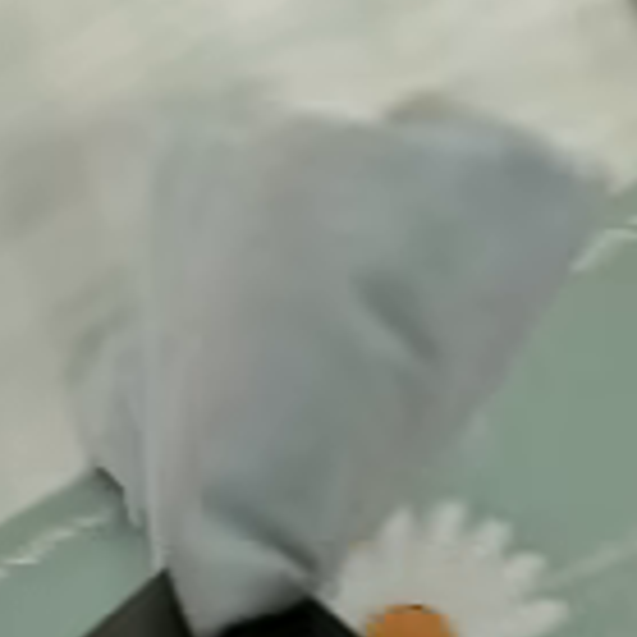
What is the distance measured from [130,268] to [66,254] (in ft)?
0.102

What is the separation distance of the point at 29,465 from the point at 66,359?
48 millimetres

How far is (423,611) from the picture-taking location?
0.405 m

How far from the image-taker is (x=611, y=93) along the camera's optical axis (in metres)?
0.451

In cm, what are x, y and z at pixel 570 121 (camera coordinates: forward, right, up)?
(45.0, 10.2, 8.0)

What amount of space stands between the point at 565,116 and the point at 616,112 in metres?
0.019

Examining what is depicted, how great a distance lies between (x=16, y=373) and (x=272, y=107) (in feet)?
0.533

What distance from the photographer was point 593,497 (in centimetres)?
40.7

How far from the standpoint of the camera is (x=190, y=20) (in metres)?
0.485

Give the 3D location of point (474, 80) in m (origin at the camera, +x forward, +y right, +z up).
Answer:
(0.460, 0.065, 0.100)

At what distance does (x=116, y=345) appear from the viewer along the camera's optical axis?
447 mm

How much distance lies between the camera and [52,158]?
1.560ft

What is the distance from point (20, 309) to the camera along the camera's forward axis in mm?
457

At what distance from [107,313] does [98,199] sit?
0.054 metres

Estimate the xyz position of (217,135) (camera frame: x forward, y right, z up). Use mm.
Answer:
(467, -45, 81)

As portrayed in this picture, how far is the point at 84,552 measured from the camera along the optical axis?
42.6 cm

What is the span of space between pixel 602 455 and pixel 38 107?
290mm

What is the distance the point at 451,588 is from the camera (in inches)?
15.94
